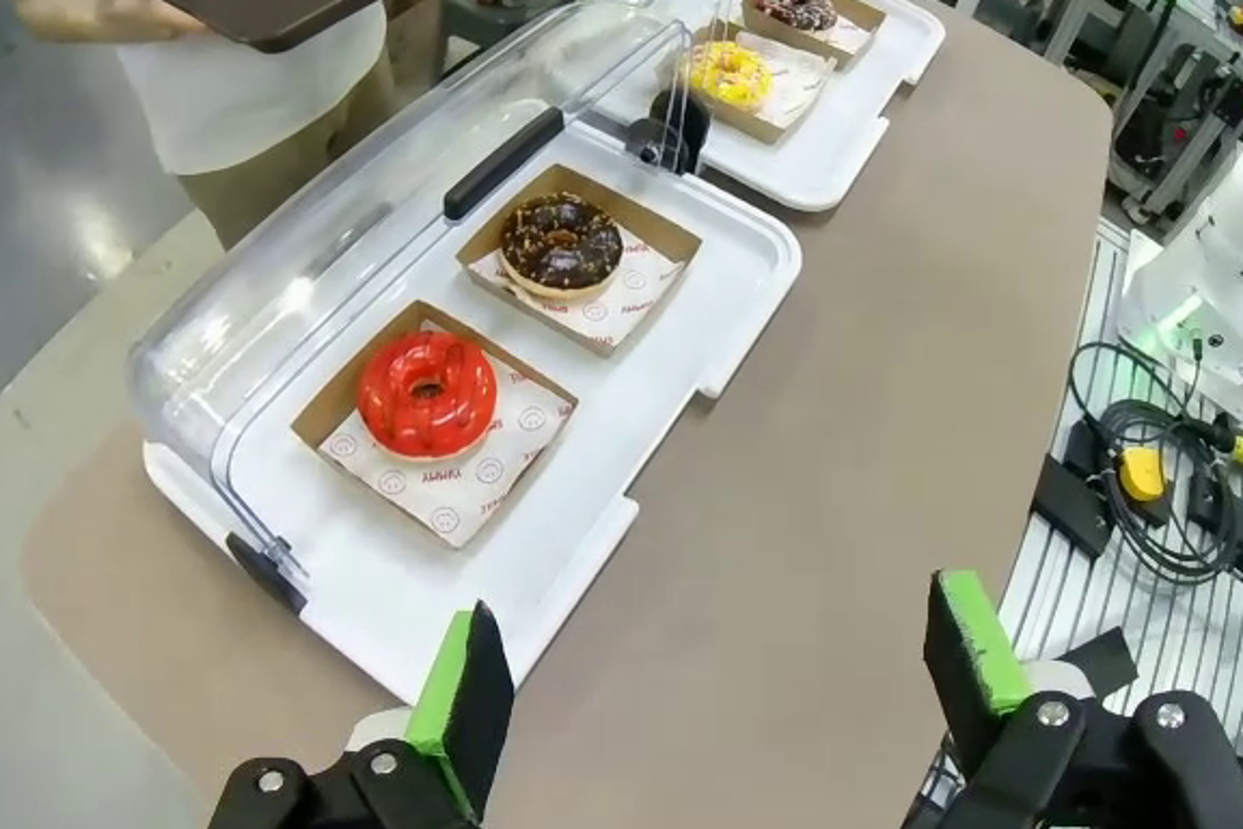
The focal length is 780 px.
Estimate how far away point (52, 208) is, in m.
1.662
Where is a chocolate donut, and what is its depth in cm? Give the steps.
Pixel: (557, 242)
Edge pixels: (507, 218), (611, 275)
Apparent size = √((611 − 507)² + (275 − 218)²) = 119 px
Physical size ≈ 9.1 cm
Distance = focal length × physical size / apparent size = 780 × 9.1 / 119 = 59.6 cm
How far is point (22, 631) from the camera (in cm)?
111.7
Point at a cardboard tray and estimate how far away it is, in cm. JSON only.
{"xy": [654, 227], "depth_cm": 61.0}
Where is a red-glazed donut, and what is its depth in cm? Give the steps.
Pixel: (428, 387)
Edge pixels: (359, 396), (495, 396)
Apparent size = 495 − 359 = 136 px
Physical size ≈ 8.9 cm
Distance = focal length × physical size / apparent size = 780 × 8.9 / 136 = 51.0 cm
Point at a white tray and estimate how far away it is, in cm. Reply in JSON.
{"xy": [385, 588], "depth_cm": 45.1}
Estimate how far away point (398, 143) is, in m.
0.440
